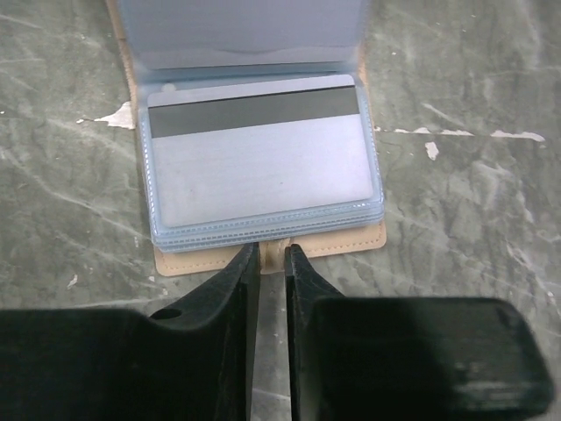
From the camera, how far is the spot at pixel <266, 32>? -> 13.7 cm
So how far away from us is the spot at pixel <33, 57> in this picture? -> 14.0 cm
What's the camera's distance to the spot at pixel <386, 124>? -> 16.4 cm
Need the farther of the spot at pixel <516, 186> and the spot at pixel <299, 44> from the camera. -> the spot at pixel <516, 186>
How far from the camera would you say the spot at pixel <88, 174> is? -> 14.6 cm
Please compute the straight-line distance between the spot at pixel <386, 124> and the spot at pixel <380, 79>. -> 2.1 cm
